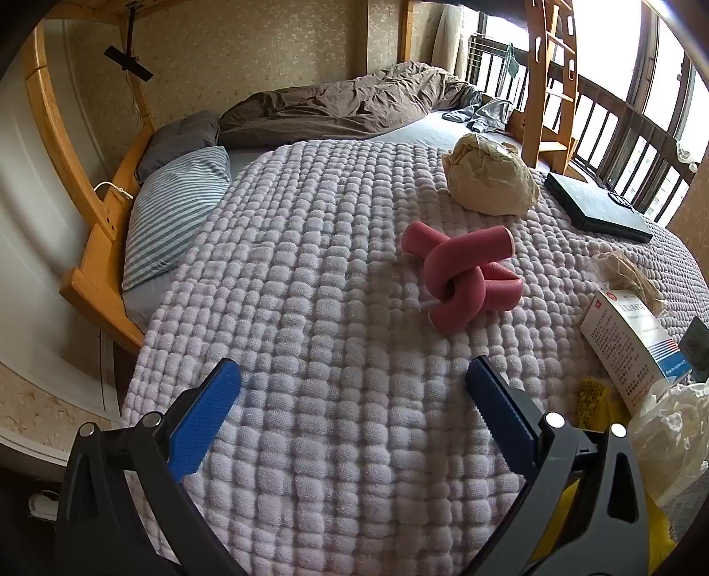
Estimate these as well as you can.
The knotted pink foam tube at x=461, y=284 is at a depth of 10 cm.
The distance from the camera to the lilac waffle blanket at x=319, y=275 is 14 cm.
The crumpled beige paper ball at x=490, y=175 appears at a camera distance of 15 cm.
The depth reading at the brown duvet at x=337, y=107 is 120 cm.
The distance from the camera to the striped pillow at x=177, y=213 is 61 cm.
